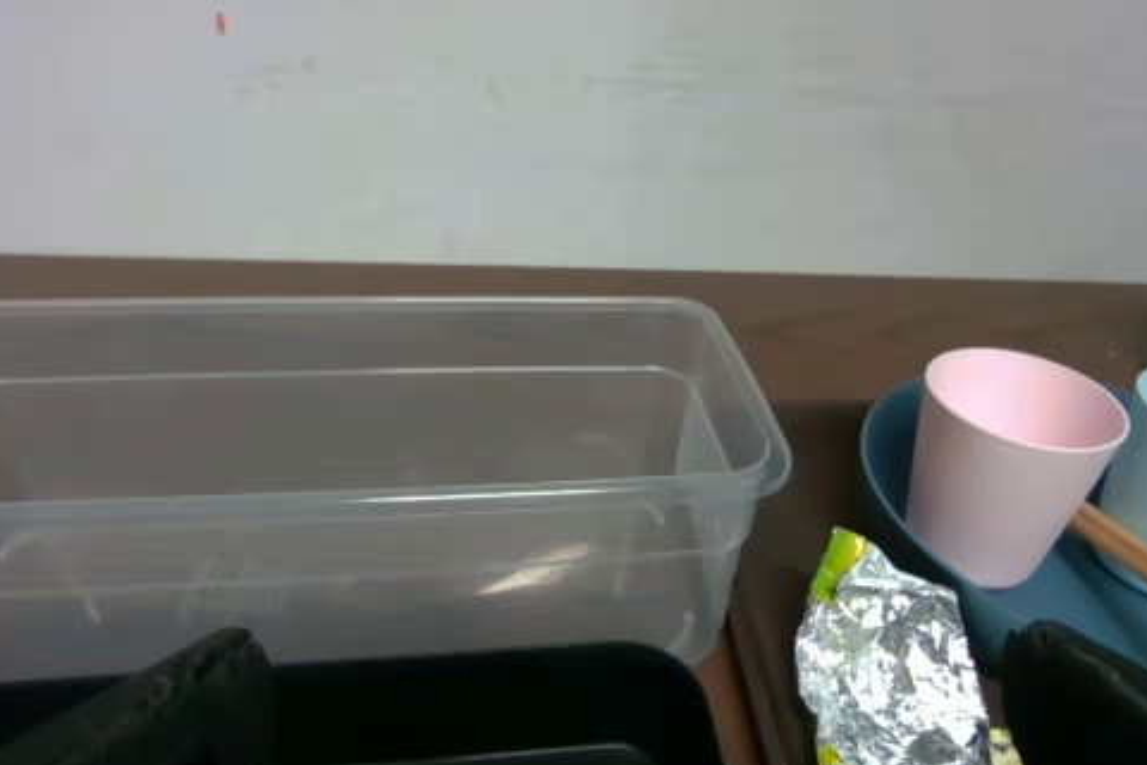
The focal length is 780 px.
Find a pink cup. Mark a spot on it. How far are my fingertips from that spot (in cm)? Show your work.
Where the fingertips would meet: pixel (624, 666), depth ≈ 9.5 cm
Pink cup: pixel (995, 496), depth ≈ 29.6 cm
Forward = object depth − fingertip depth = 29.6 − 9.5 = 20.1 cm
Right of the fingertips ≈ 14.0 cm
Down from the fingertips ≈ 0.6 cm
Straight-line distance = √(forward² + right² + down²) = √(20.1² + 14.0² + 0.6²) = 24.5 cm
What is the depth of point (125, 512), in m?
0.21
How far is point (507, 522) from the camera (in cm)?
23.4
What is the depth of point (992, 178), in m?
0.60
